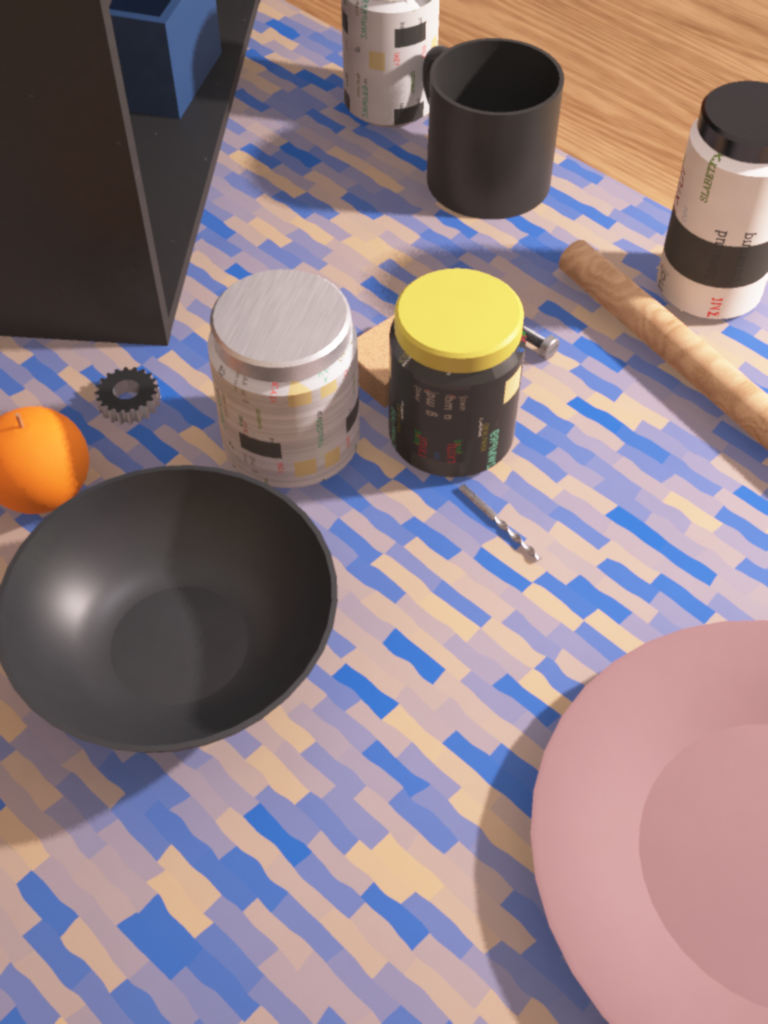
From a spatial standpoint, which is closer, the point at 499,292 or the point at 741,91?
the point at 499,292

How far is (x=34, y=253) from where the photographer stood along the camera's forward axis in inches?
28.95

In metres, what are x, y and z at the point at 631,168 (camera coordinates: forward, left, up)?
(1.988, -0.402, 0.557)

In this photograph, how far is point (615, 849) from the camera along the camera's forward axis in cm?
57.5

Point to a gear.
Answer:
(131, 405)

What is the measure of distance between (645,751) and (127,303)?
411mm

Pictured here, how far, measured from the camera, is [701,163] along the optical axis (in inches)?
28.35

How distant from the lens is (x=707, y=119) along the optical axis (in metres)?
0.708

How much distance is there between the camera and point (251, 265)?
836 millimetres

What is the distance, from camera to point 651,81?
2.136 meters

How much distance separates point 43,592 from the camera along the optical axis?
2.096 ft

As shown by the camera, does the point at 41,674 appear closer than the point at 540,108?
Yes

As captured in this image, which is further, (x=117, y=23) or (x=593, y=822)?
(x=117, y=23)

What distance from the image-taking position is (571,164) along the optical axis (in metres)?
0.903

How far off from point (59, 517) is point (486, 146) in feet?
1.260

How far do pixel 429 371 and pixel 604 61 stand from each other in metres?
1.721

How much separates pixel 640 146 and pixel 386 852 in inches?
66.36

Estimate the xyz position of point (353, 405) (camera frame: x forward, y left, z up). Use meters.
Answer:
(0.693, 0.017, 0.060)
